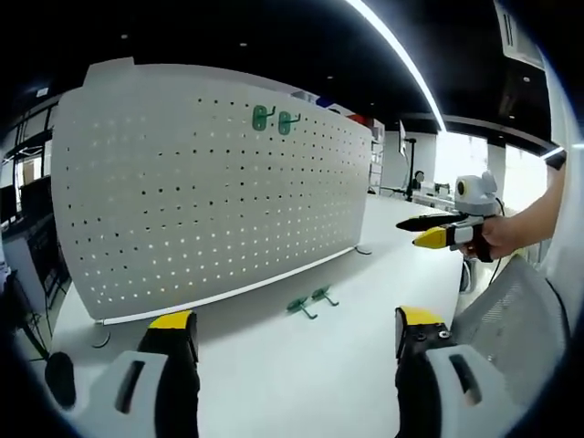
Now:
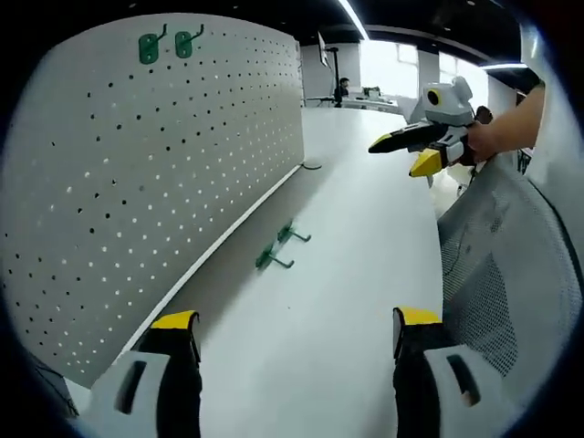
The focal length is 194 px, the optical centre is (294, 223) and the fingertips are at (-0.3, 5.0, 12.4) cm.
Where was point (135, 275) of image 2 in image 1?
[193, 270]
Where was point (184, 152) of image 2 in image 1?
[266, 206]
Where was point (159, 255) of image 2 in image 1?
[217, 268]
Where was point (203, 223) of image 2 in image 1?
[260, 263]
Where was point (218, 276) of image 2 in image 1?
[254, 304]
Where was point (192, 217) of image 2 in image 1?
[254, 255]
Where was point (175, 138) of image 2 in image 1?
[263, 193]
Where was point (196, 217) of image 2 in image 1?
[256, 256]
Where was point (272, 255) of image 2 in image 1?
[303, 306]
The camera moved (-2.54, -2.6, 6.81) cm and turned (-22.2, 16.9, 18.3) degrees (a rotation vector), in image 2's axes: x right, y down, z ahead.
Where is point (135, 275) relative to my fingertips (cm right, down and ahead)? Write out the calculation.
Match in image 1: (193, 270)
Lens distortion: large, but it has little effect on this depth
With the camera's turn undone = (193, 270) rotated by (22.2, -16.9, -18.3) degrees = (126, 240)
Parallax in y = 240 - 275 = -35 px
Pixels from centre = 240 - 223 = 17 px
Depth = (focal length · move down - pixels from centre · move ahead) / parallax = (194 · (-2.6) - 17 · 6.81) / (-35) = (-504.4 - 115.77) / (-35) = -620.17 / (-35) = 17.7 cm
Right of the camera ≈ -20.2 cm
Down from the camera ≈ 6.6 cm
From the fingertips = (right, down, depth) - fingertips = (-20.2, 6.6, 17.7) - (-0.3, 5.0, 12.4) = (-19.9, 1.6, 5.3) cm
Between the fingers? no
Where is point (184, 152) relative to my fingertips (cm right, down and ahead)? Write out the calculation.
Match in image 1: (266, 206)
Lens distortion: too large to triangulate
Depth ≈ 20.7 cm
Right of the camera ≈ -14.0 cm
Down from the camera ≈ -9.0 cm
From the fingertips = (right, down, depth) - fingertips = (-14.0, -9.0, 20.7) - (-0.3, 5.0, 12.4) = (-13.7, -14.0, 8.3) cm
Between the fingers? no
